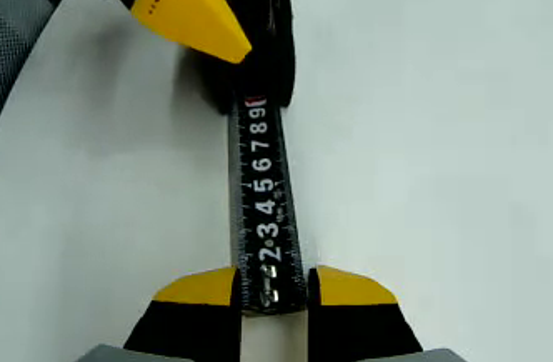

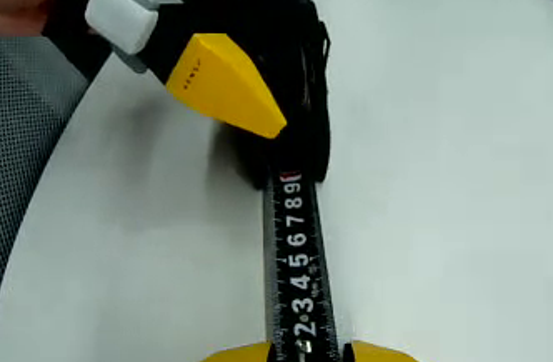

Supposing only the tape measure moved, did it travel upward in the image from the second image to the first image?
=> yes
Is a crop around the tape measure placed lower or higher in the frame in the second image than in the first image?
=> lower
